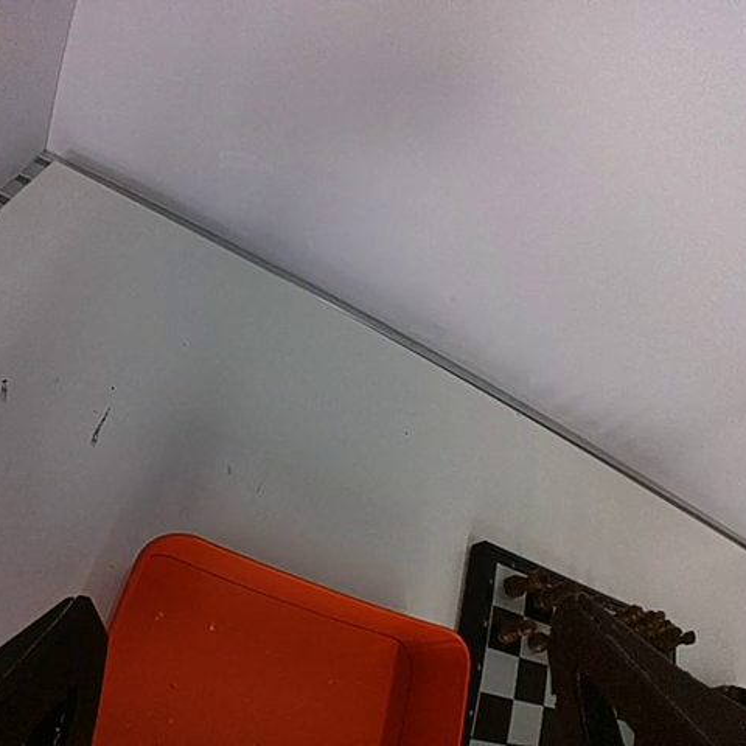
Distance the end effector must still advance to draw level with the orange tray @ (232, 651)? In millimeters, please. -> About 102 millimeters, forward only.
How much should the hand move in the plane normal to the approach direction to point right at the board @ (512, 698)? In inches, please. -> To center the board @ (512, 698) on the tool axis, the gripper moves 5.0 inches to the right and 9.6 inches down.
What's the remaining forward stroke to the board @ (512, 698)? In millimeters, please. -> It's 109 millimeters.
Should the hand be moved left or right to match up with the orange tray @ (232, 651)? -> Looks like left.
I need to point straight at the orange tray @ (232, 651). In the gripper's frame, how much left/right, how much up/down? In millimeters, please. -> Move 51 millimeters to the left and 161 millimeters down.
